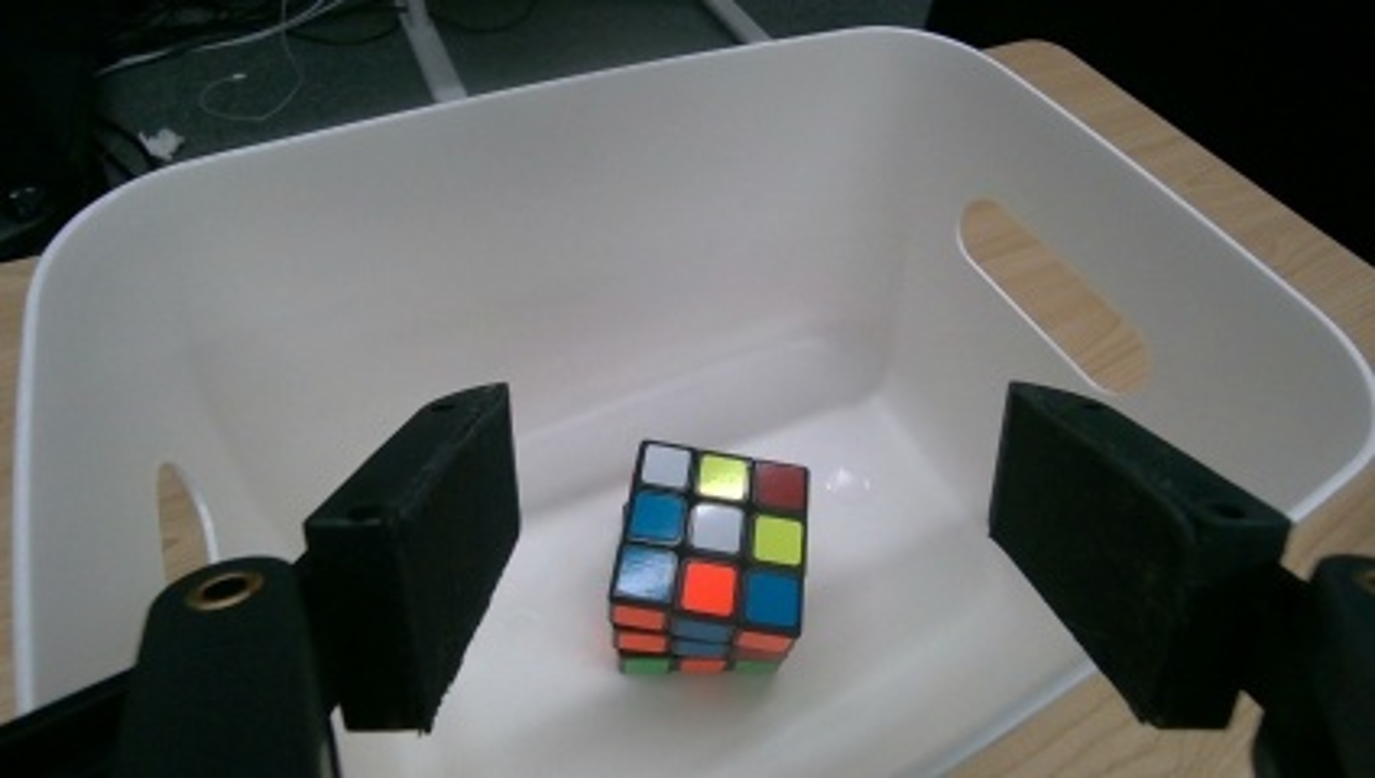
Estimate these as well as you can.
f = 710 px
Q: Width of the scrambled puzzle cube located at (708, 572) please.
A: Looks like 5.6 cm.
